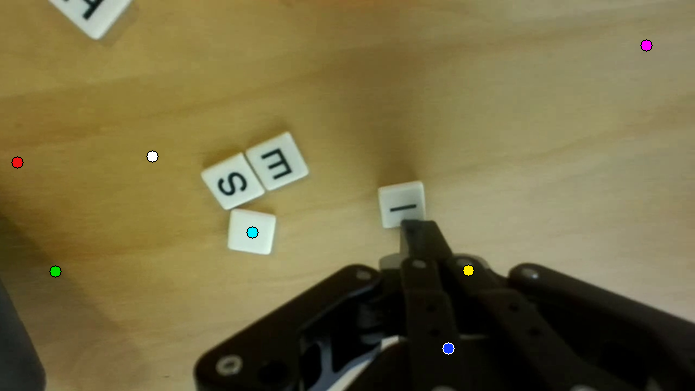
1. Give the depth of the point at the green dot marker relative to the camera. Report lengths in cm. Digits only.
18.1
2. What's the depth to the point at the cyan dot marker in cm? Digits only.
17.0
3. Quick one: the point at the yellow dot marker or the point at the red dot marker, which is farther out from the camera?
point at the red dot marker
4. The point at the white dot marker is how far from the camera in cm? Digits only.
15.6
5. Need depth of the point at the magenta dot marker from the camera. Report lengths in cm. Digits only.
14.4
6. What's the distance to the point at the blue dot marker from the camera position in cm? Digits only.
8.2
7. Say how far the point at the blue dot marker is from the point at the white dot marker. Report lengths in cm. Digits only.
13.1
